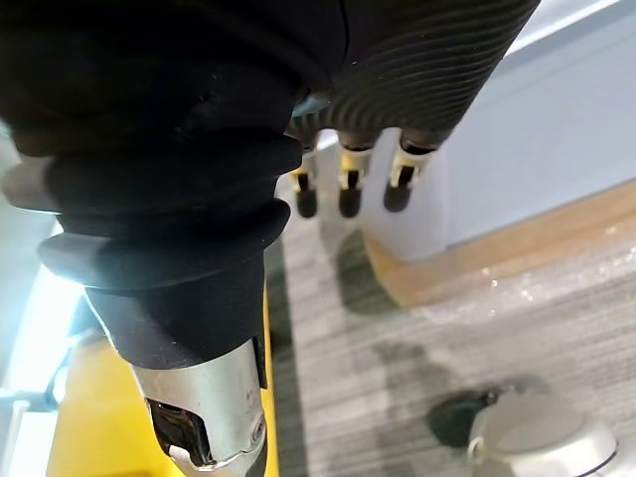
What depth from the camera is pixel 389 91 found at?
8.8 cm

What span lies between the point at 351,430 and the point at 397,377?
131mm

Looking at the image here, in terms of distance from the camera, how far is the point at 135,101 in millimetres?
43

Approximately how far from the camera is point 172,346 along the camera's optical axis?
6.2 centimetres

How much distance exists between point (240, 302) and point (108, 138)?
0.038m

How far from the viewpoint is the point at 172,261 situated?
5.0cm

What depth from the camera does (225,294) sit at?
6.1cm

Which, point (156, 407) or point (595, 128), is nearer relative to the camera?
point (156, 407)

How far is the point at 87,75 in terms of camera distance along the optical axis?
0.039 metres

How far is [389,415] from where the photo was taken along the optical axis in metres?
0.534

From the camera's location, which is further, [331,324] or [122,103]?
[331,324]

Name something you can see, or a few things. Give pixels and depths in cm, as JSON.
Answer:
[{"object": "grey streaked floor", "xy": [333, 368], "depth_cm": 61.0}]

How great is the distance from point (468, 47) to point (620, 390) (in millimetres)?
577

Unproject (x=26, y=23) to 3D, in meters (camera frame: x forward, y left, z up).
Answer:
(0.037, 0.036, 0.029)

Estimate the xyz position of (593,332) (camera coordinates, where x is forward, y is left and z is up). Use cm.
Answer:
(44.5, -42.4, -12.1)

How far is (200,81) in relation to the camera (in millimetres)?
46

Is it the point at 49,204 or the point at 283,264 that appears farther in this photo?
the point at 283,264
